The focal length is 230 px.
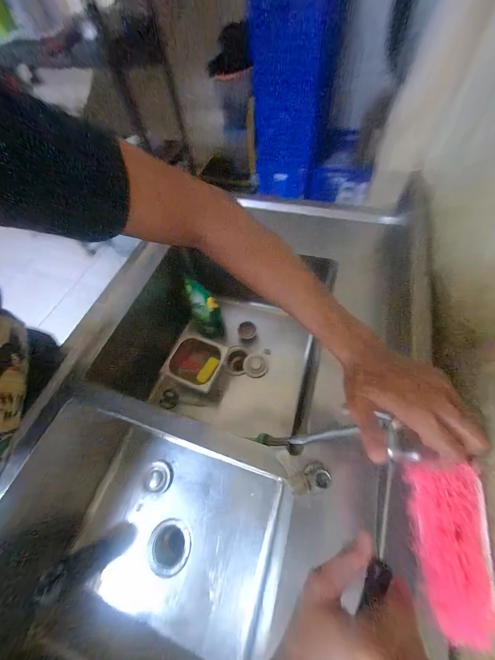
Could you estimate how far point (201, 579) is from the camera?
57.3 centimetres

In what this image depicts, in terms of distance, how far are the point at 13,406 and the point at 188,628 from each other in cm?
68.3

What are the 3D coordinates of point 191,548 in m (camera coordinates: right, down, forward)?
(-0.147, 0.574, 0.607)

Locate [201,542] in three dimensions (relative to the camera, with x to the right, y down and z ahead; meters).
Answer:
(-0.120, 0.558, 0.608)

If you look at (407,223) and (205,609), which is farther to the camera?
(407,223)

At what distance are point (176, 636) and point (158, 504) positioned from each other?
0.847ft

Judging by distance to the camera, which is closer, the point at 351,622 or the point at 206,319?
the point at 351,622

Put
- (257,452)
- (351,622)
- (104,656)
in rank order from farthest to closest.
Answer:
(104,656)
(257,452)
(351,622)

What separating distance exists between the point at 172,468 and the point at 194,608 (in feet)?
0.98

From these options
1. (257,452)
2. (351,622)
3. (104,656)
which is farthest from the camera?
(104,656)

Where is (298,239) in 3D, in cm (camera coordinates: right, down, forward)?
(17.6, -31.5, 80.5)

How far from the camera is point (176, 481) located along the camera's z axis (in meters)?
0.67

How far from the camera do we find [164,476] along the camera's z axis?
676mm

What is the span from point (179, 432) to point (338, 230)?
2.695 ft

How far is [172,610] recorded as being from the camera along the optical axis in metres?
0.55

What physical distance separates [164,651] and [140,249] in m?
0.97

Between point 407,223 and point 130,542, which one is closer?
point 130,542

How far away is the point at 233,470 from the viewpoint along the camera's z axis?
0.67 meters

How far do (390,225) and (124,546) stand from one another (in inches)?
45.34

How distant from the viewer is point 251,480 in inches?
25.50

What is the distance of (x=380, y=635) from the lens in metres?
0.17

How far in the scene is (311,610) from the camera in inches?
7.61

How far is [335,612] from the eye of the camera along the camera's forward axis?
7.34 inches
